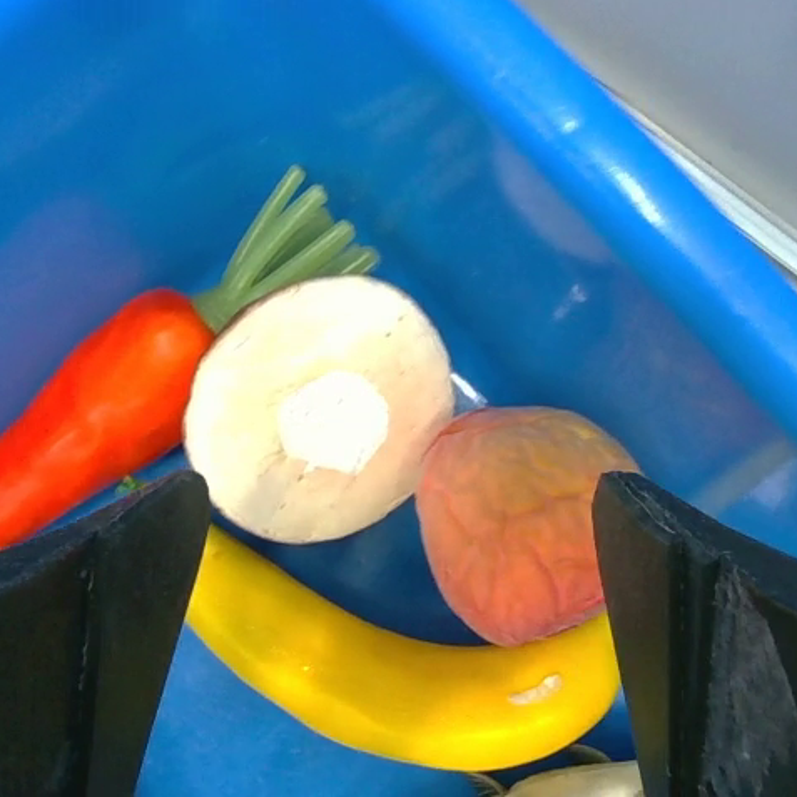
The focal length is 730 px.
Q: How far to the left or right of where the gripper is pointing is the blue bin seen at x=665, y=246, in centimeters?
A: 4.6 cm to the right to line up with the blue bin seen at x=665, y=246.
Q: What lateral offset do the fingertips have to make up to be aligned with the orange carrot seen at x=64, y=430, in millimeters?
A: That's 97 mm to the left.
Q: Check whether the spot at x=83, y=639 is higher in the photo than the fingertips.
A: No.
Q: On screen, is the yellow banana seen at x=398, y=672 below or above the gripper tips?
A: In the picture, the yellow banana seen at x=398, y=672 is below the gripper tips.
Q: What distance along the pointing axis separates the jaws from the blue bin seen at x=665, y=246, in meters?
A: 0.014 m.
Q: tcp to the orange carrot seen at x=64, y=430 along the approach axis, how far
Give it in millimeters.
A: Around 44 mm to go.
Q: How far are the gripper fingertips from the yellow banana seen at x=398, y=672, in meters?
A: 0.077 m in a straight line.
